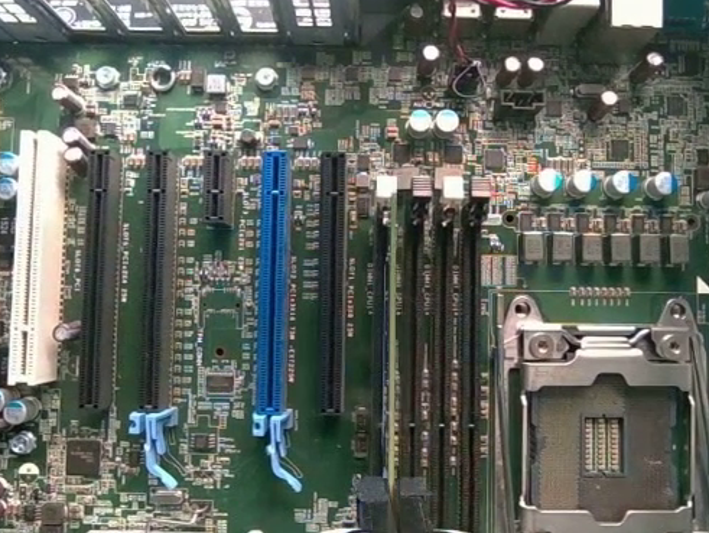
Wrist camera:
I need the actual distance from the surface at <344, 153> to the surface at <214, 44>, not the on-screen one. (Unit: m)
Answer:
0.066 meters
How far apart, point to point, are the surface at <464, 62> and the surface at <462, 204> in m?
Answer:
0.047 meters
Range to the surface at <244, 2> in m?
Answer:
0.186 meters
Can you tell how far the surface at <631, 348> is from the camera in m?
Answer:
0.195 meters
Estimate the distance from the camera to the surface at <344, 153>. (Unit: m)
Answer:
0.198 meters
